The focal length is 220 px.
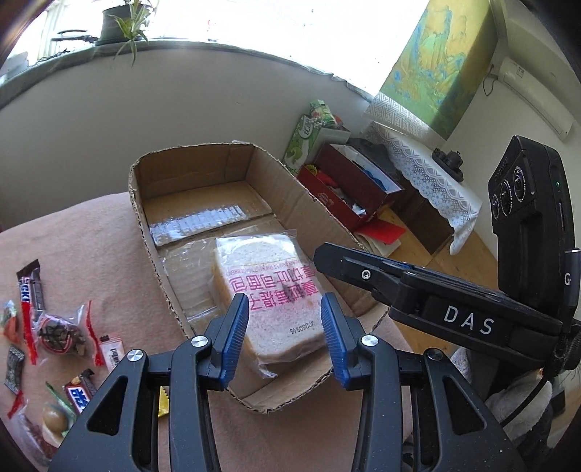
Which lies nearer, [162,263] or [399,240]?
[162,263]

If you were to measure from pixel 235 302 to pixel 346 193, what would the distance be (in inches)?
28.87

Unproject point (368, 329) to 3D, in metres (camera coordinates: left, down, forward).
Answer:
(-0.065, 0.069, 0.158)

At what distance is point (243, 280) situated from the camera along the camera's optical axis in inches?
6.48

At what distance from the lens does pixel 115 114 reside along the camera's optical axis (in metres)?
0.383

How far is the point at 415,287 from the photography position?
0.230ft

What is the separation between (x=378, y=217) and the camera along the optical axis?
0.905 meters

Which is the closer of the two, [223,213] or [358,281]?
[358,281]

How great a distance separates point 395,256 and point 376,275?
30.58 inches

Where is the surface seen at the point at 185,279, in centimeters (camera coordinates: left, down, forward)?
(9.4, 3.5, 19.2)

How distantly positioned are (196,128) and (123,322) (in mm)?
619

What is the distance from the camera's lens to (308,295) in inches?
6.96

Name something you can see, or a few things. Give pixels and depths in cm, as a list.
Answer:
- bread bag (276, 291): 16.9 cm
- open brown cardboard box (145, 232): 14.8 cm

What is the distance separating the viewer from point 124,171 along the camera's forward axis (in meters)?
0.526

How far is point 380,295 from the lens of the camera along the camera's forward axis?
3.89 inches

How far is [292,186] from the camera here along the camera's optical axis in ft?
0.851

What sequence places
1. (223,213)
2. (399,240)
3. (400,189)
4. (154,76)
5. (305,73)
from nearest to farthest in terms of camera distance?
(223,213), (154,76), (305,73), (400,189), (399,240)
